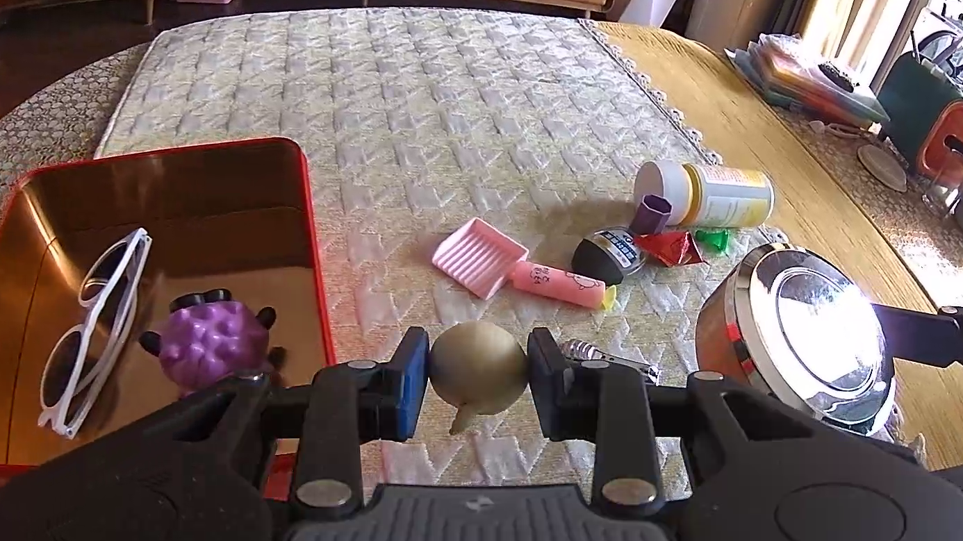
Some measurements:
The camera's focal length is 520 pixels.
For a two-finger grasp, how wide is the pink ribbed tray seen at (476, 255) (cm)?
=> approx. 4.4 cm
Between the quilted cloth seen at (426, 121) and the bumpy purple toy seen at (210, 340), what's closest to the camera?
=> the bumpy purple toy
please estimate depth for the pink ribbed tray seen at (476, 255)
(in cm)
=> approx. 31.5 cm
